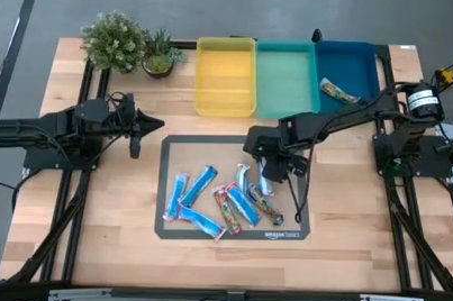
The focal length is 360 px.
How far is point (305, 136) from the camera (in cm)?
79.1
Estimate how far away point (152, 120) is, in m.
0.967
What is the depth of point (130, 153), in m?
0.895
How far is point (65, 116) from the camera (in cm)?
87.3
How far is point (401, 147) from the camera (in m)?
0.895
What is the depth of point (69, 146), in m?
0.918
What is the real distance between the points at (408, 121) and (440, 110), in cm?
6.2
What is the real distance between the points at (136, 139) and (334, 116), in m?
0.476
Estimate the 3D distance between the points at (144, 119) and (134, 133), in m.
0.053
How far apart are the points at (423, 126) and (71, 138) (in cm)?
78.5
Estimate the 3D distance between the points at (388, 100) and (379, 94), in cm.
2.0
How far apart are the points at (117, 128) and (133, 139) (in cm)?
5.6
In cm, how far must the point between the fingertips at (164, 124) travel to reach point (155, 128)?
2.8
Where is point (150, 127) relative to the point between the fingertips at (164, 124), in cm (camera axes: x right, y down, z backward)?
-3.2, 0.7, 3.6
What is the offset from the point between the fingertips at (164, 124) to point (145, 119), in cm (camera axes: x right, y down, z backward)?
-4.7, -1.3, 2.5
